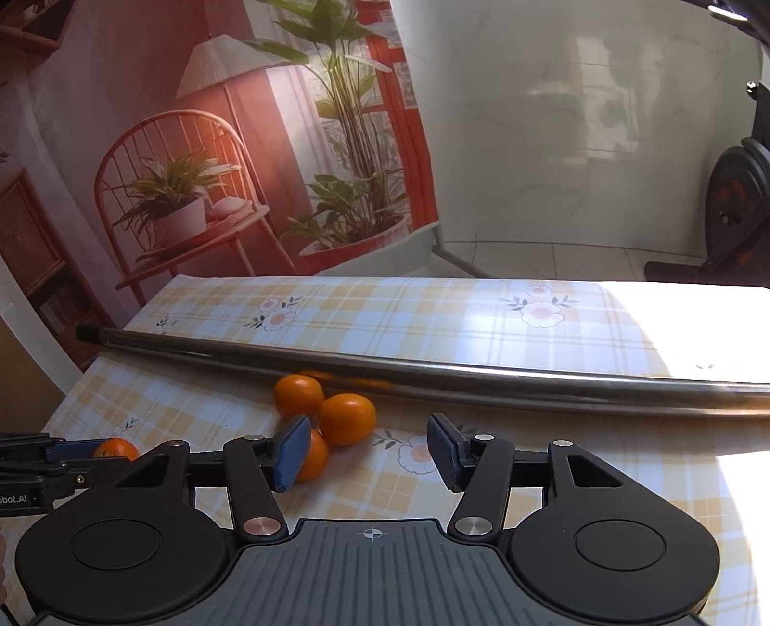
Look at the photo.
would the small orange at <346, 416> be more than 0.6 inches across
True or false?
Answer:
true
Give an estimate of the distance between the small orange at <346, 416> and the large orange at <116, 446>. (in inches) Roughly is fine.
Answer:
6
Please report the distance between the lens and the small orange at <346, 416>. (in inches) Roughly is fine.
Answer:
9
